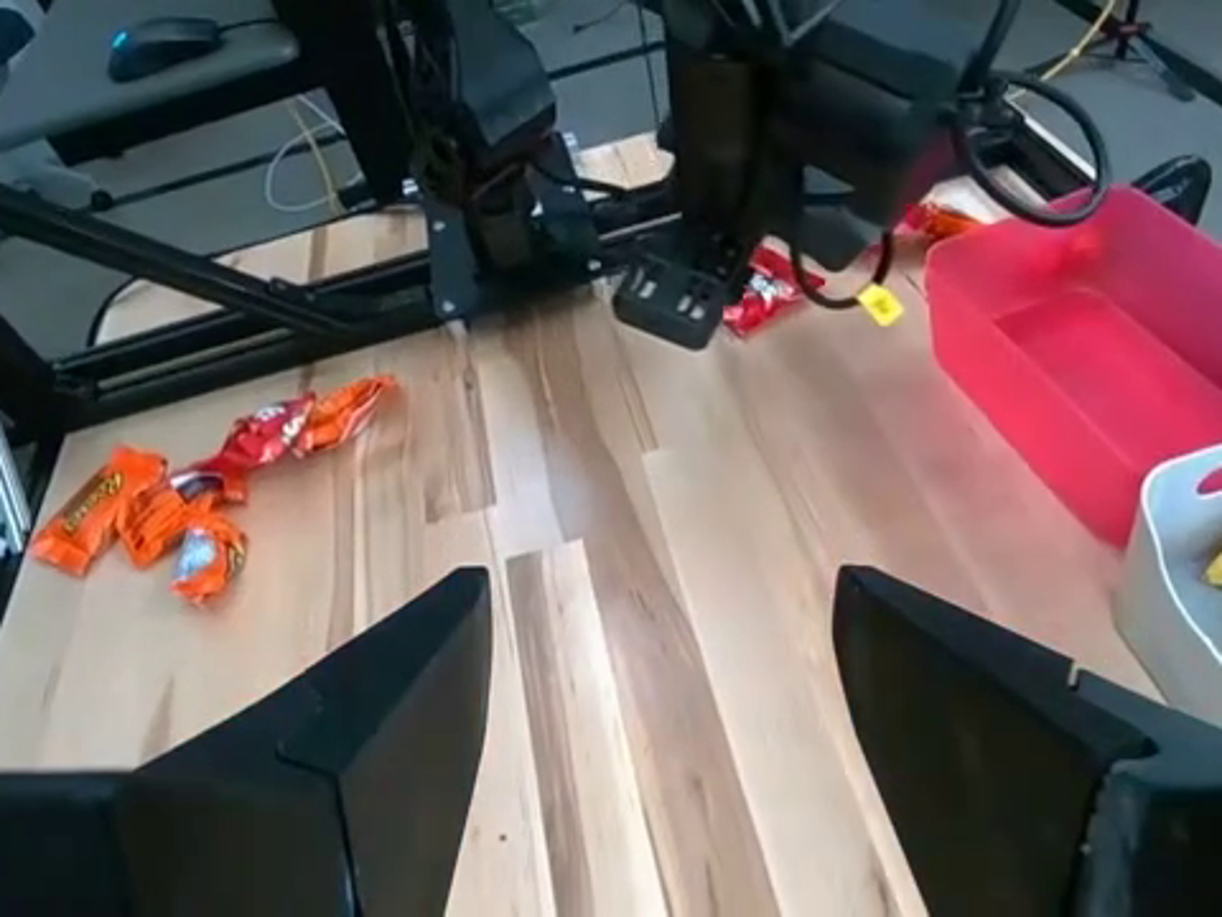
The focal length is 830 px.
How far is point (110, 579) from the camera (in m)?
0.503
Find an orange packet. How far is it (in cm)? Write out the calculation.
Position in the image: (75, 536)
Endpoints: (51, 565), (142, 452)
Apparent size = sqrt((142 - 51)**2 + (565 - 452)**2) = 145 px
Real size ~ 8.8 cm
Depth = focal length * real size / apparent size = 830 * 8.8 / 145 = 50.4 cm
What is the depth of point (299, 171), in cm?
261.4
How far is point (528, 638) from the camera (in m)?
0.422
